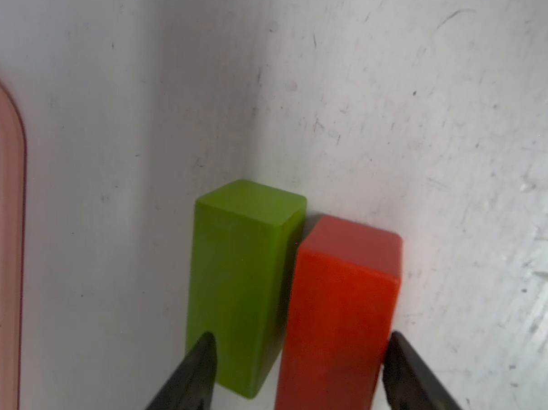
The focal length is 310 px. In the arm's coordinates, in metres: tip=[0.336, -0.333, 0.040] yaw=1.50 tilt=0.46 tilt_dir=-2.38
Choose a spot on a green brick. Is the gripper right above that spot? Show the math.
Green brick: at (248, 226)
Spot straight below the gripper: (299, 344)
Error right in the image ≈ -0.016 m
Error up in the image ≈ 0.035 m
Image right, in the arm's axes = (cos(yaw), sin(yaw)) = (cos(1.50), sin(1.50)) = (0.071, 0.997)
Image up, in the arm's axes = (-sin(yaw), cos(yaw)) = (-0.997, 0.071)
Move = error right · image right + error up · image up = -0.016 · (0.071, 0.997) + 0.035 · (-0.997, 0.071) = (-0.036, -0.013) m
Target = tip + move = (0.336, -0.333) + (-0.036, -0.013) = (0.300, -0.346) m
Length of the move = √((-0.036)² + (-0.013)²) = 0.038 m
Lined up (within 0.02 m)? 0.038 ≥ 0.02, so no
